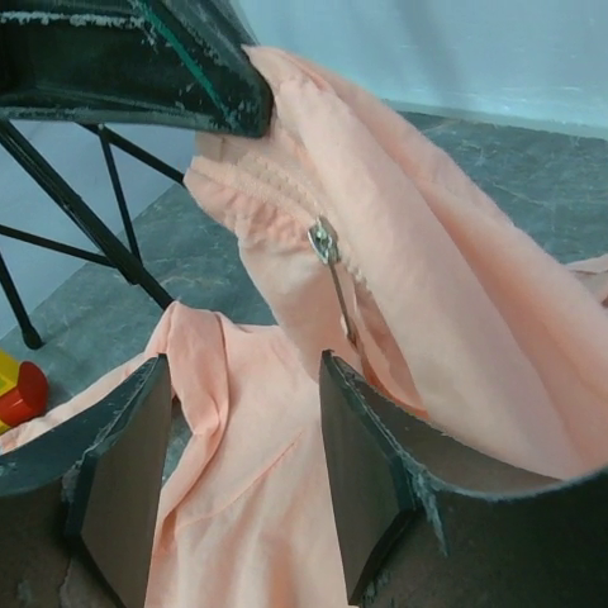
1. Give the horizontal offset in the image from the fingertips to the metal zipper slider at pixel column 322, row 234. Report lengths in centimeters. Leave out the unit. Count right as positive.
+2.0
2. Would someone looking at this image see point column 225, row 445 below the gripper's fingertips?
yes
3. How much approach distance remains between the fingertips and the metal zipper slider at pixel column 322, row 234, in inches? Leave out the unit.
0.8
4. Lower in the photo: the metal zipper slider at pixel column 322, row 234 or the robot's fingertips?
the robot's fingertips
